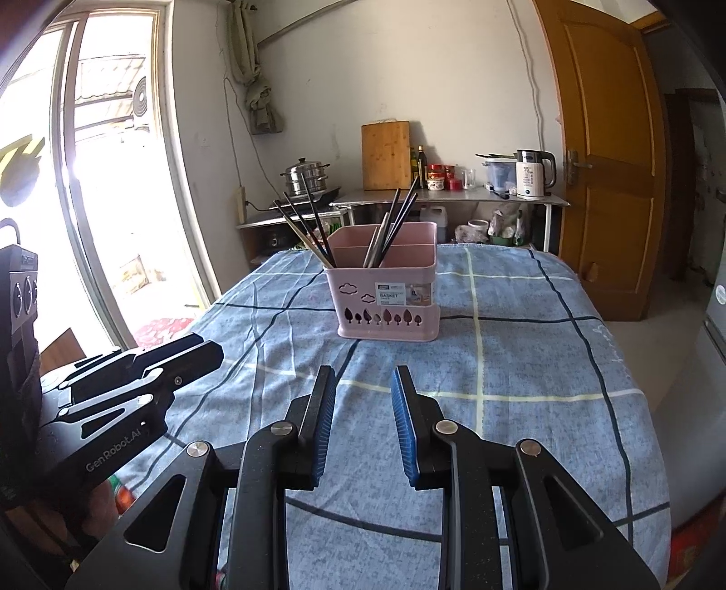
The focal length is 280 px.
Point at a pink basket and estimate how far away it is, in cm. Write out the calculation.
Location: (386, 302)
Edge pixels: (329, 285), (434, 281)
Size in pixels = sqrt((434 - 329)**2 + (285 - 281)**2) = 105 px
Real size ~ 13.9 cm
Distance from the camera = focal length * real size / size in pixels = 280 * 13.9 / 105 = 37.1 cm
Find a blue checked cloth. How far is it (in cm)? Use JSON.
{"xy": [522, 359], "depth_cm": 29.9}
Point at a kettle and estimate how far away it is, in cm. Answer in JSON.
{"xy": [530, 160], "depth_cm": 97.6}
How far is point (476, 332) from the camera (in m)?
0.365
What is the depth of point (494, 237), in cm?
145.8
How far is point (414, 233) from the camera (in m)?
0.396
